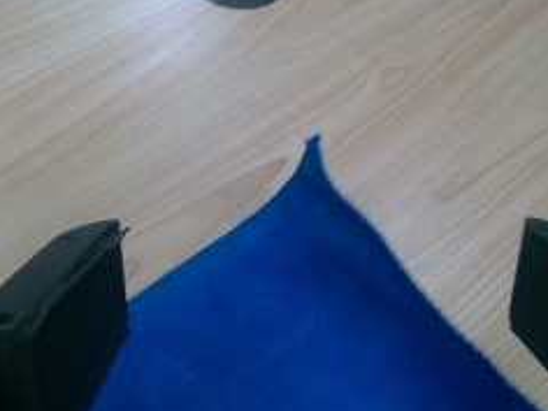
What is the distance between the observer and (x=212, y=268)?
0.176 m

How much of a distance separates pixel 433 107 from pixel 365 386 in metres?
0.132

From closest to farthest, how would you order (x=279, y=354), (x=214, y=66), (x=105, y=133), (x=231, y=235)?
(x=279, y=354) → (x=231, y=235) → (x=105, y=133) → (x=214, y=66)

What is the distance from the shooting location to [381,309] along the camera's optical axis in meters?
0.171

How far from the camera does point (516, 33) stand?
0.871ft

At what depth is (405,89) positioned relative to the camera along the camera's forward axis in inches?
9.27

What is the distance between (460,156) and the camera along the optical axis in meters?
0.217

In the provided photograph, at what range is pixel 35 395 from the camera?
61 mm

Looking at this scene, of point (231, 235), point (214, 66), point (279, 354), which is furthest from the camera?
point (214, 66)

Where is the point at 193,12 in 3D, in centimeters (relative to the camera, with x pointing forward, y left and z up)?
(25.0, 4.0, 9.5)

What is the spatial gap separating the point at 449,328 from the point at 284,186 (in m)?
0.079

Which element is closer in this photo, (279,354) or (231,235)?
(279,354)

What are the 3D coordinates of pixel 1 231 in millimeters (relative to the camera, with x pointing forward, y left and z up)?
(178, 98, -9)

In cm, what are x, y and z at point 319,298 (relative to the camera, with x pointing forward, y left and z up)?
(17.2, -1.5, -3.2)

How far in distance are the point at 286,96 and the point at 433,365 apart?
5.02 inches

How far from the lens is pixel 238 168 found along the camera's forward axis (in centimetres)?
20.3

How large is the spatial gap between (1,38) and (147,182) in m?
0.107

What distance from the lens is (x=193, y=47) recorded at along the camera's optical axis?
0.237 m

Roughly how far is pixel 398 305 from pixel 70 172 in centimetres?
13.2

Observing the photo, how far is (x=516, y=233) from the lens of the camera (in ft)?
0.651

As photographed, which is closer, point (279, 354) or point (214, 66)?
point (279, 354)

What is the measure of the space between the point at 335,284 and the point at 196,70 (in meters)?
0.118

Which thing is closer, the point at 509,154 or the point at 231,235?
the point at 231,235
